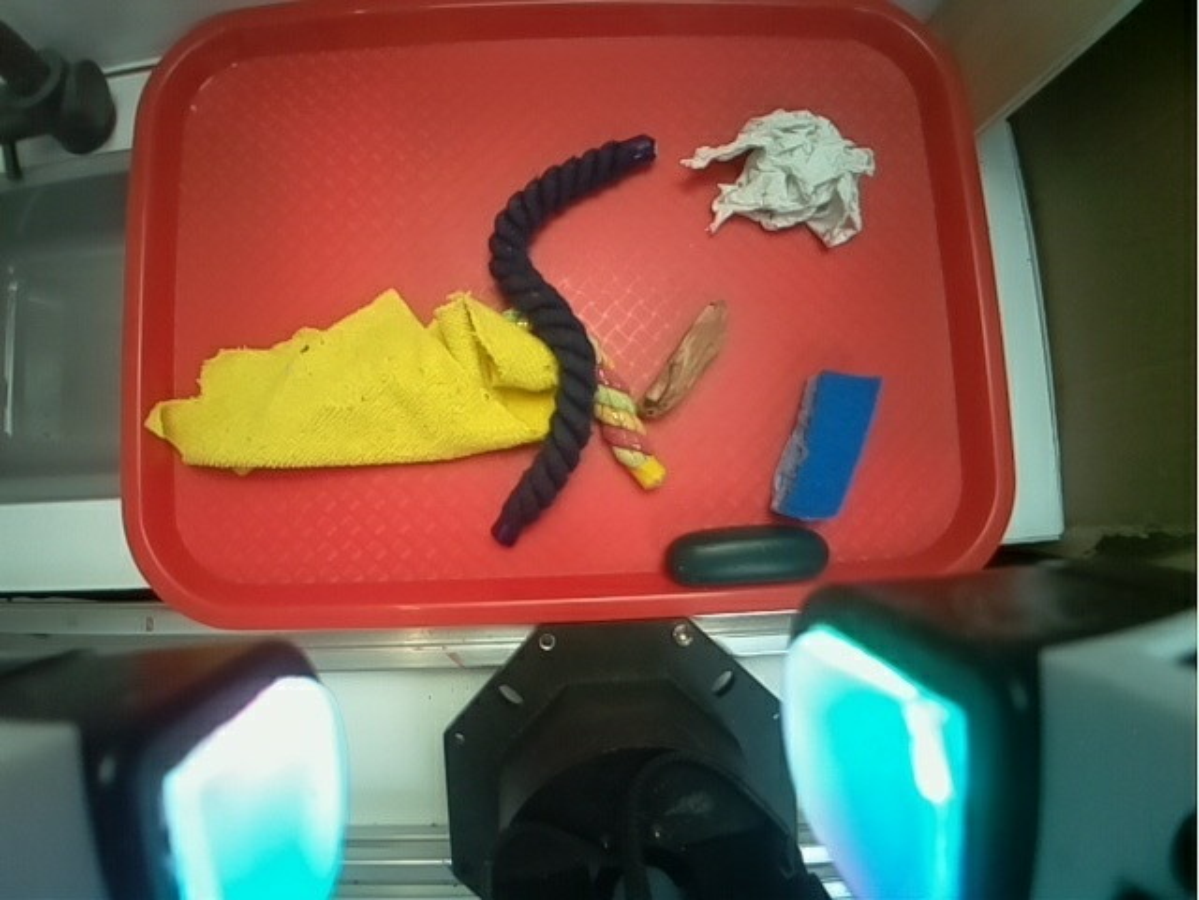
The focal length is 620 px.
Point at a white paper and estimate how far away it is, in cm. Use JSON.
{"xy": [789, 173], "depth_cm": 28.0}
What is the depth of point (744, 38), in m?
0.312
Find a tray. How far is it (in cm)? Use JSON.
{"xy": [319, 169], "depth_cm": 30.0}
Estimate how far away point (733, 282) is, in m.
0.300
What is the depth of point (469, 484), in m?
0.290
